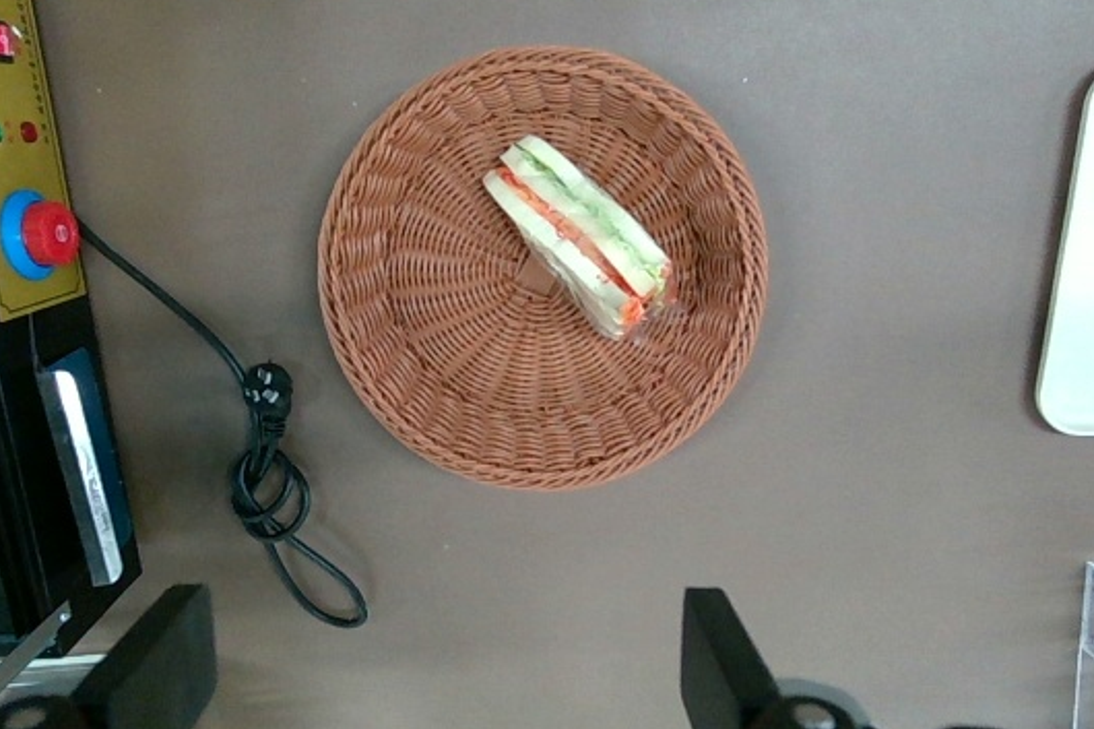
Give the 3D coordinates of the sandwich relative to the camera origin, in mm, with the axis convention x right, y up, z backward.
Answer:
39, 63, -471
